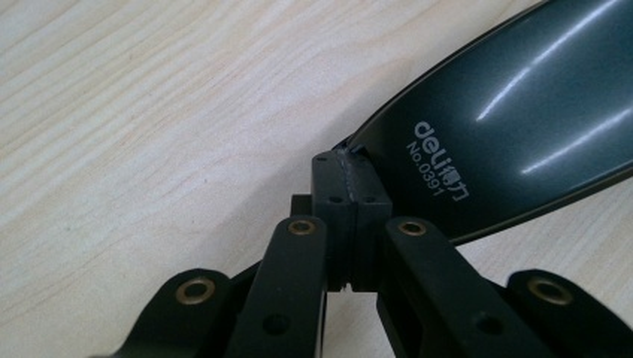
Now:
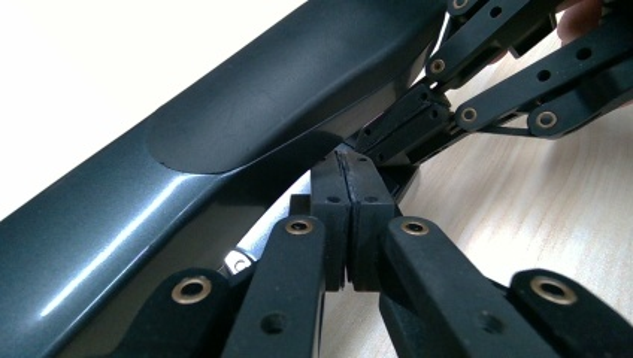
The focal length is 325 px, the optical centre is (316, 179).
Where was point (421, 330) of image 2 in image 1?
on the gripper
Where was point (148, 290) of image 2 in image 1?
on the gripper
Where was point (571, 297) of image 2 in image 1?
on the gripper
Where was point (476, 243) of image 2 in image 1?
out of view
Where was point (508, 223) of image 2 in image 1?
out of view
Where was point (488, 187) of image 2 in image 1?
out of view
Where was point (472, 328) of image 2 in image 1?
on the gripper
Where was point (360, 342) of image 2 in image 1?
out of view
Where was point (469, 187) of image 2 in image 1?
out of view
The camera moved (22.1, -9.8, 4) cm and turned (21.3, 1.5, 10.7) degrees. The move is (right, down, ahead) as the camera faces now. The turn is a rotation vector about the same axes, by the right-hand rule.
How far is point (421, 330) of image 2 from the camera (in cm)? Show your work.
Match in image 1: it moves with the camera, so can't triangulate
Depth ≈ 6.1 cm
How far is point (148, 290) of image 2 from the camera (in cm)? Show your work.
Match in image 1: it moves with the camera, so can't triangulate
Depth ≈ 5.7 cm
